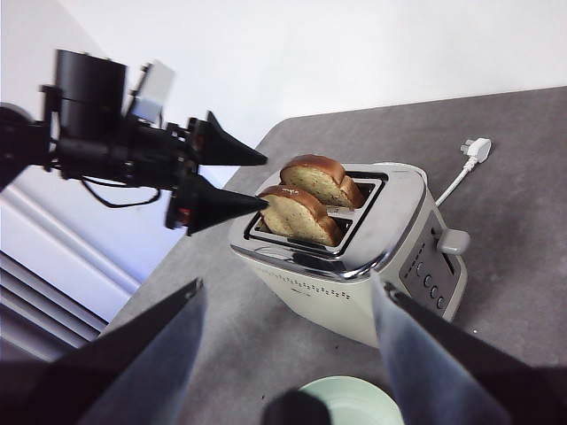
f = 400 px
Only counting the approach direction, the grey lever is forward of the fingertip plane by 0.249 m.
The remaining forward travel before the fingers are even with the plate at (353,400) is 0.245 m.
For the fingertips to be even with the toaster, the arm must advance 0.228 m.
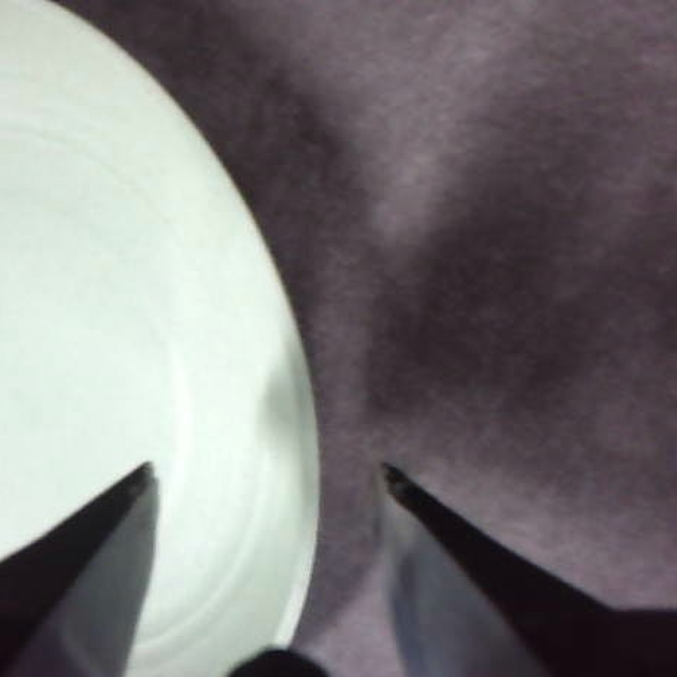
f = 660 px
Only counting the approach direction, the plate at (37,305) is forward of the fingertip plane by 0.056 m.
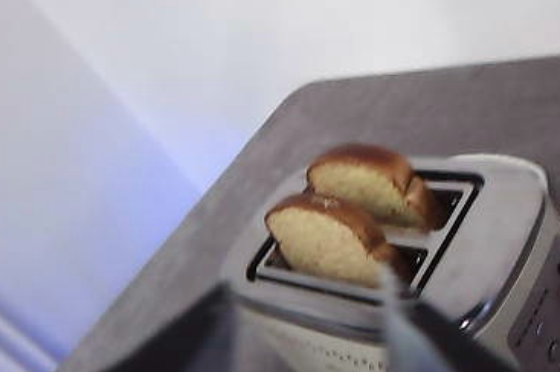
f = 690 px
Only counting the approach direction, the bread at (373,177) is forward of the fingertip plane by 0.336 m.
